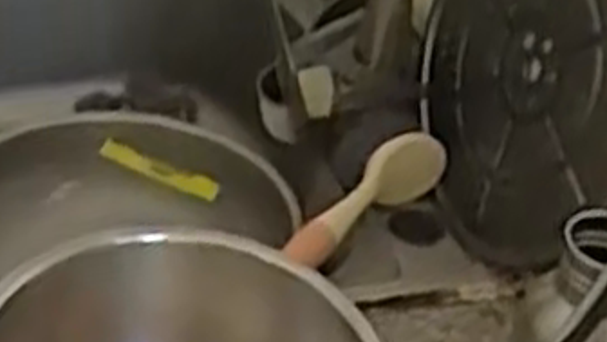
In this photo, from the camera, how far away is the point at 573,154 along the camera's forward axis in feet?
2.778

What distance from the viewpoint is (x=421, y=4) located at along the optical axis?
0.952 m

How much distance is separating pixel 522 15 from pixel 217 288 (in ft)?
1.040

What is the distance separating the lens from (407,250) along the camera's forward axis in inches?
37.32

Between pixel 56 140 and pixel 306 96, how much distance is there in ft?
0.881

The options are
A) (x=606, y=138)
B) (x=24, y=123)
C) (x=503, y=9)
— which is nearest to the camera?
(x=606, y=138)

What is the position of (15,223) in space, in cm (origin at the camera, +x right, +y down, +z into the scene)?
(-25.0, 4.6, 109.4)

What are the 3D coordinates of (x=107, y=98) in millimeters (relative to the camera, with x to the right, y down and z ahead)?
(-200, -74, 1296)

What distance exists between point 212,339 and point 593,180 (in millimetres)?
257

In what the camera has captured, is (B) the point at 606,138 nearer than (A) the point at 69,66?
Yes

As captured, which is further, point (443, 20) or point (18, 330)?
point (443, 20)

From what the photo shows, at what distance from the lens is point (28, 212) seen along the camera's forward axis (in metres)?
1.089

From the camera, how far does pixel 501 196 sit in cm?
91.3

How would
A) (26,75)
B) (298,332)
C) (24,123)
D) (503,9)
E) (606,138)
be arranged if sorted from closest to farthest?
(298,332), (606,138), (503,9), (24,123), (26,75)

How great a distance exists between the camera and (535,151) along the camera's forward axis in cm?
89.1

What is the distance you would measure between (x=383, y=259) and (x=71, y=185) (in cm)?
31.7

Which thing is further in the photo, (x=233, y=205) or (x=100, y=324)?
(x=233, y=205)

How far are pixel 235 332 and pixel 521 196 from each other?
252 mm

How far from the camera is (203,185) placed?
116.5 centimetres

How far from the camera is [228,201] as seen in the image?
1.172 metres

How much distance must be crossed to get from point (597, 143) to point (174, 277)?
28.1 centimetres

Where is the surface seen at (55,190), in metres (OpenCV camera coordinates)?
(-0.214, 0.018, 1.089)

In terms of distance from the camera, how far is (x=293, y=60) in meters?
0.980
